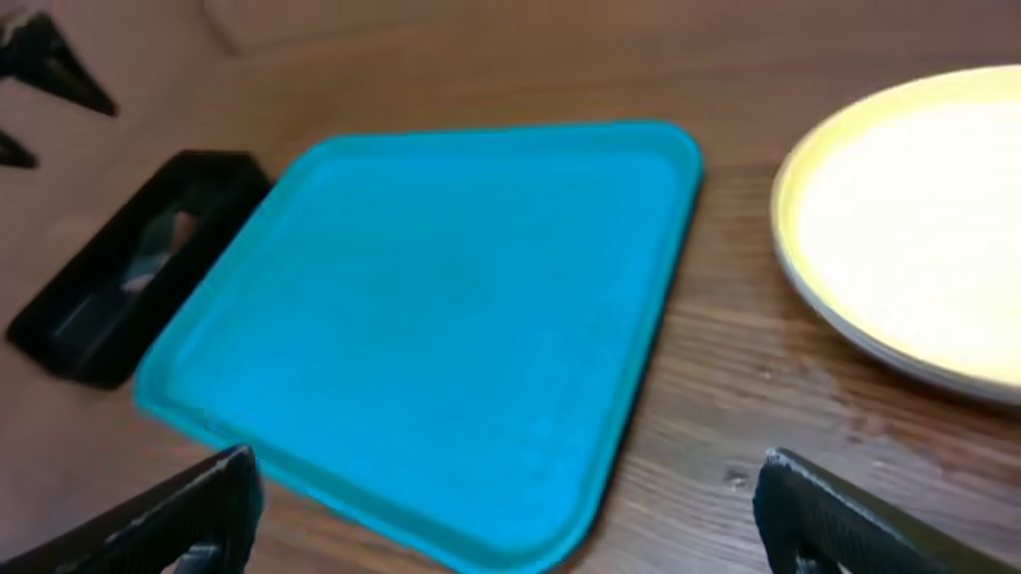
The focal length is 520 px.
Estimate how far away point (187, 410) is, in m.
0.398
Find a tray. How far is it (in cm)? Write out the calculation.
Position in the image: (433, 321)
Opposite edges: (334, 508), (518, 128)
Size in pixels = sqrt((518 - 334)**2 + (508 - 128)**2) = 422 px
Real size ~ 30.3 cm
Distance from the camera = focal length * real size / size in pixels = 520 * 30.3 / 422 = 37.3 cm
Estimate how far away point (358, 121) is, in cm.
56.9
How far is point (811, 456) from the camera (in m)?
0.224
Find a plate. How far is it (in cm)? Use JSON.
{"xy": [910, 225], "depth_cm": 25.9}
